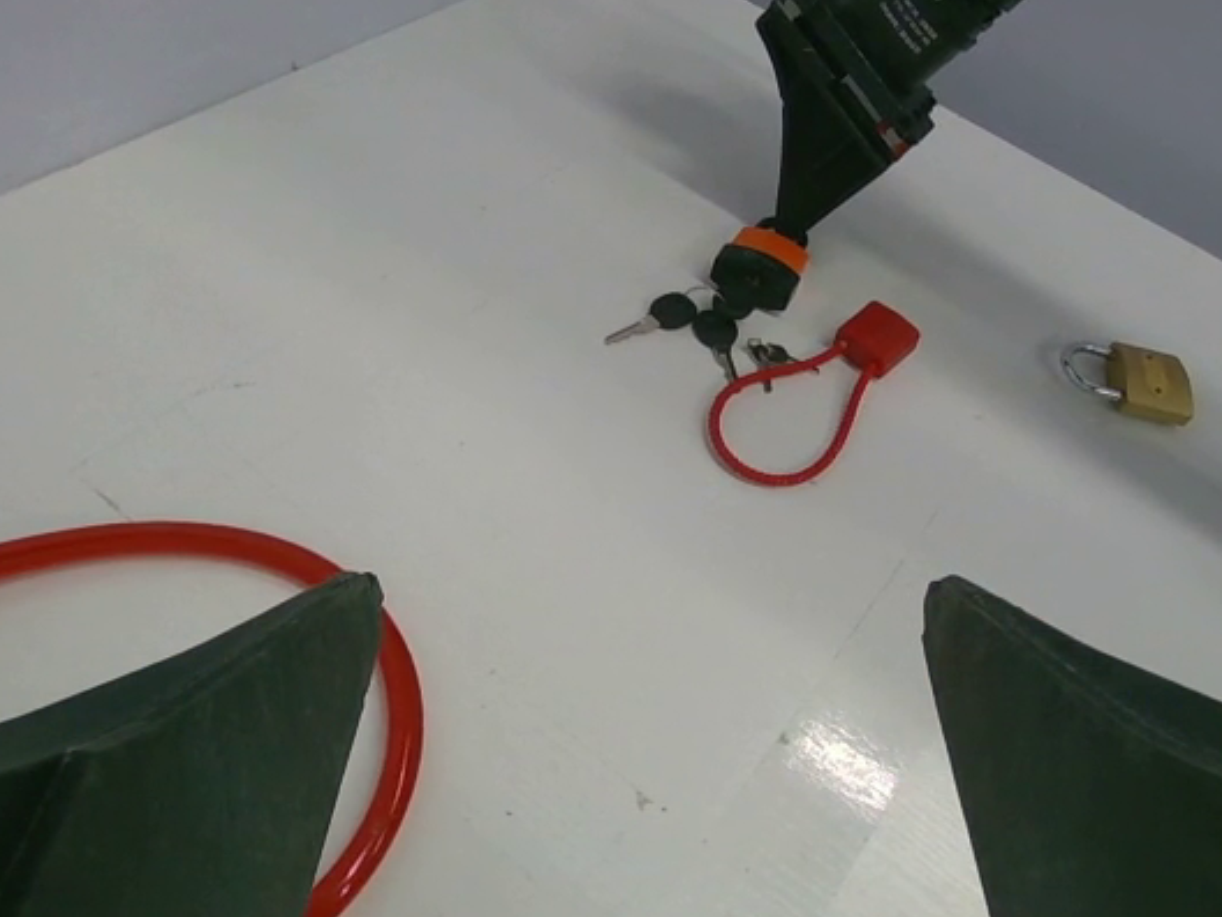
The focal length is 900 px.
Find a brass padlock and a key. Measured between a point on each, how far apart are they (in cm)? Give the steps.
Brass padlock: at (1151, 387), depth ≈ 48.9 cm
Key: at (672, 311), depth ≈ 47.3 cm
Offset in the image plane ≈ 26.5 cm
Depth offset = 48.9 - 47.3 = 1.6 cm
Straight-line distance = √(offset in the image plane² + depth offset²) = √(26.5² + 1.6²) = 26.5 cm
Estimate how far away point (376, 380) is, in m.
0.42
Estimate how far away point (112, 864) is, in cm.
7.8
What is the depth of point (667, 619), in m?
0.37
